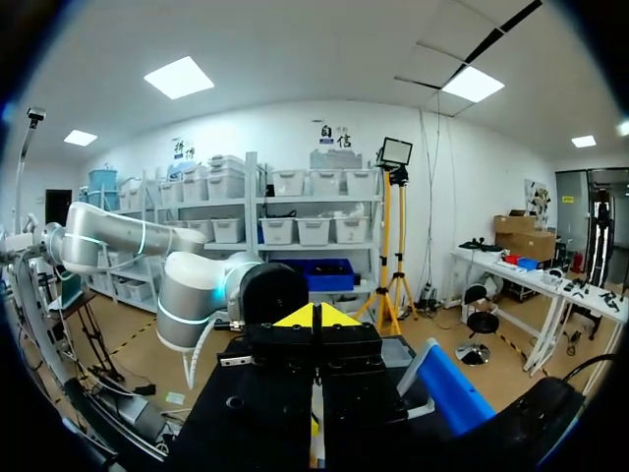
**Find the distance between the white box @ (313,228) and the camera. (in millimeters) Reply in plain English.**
The white box @ (313,228) has a depth from the camera of 1722 millimeters.

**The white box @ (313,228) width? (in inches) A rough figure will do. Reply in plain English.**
The span of the white box @ (313,228) from edge to edge is 10 inches.

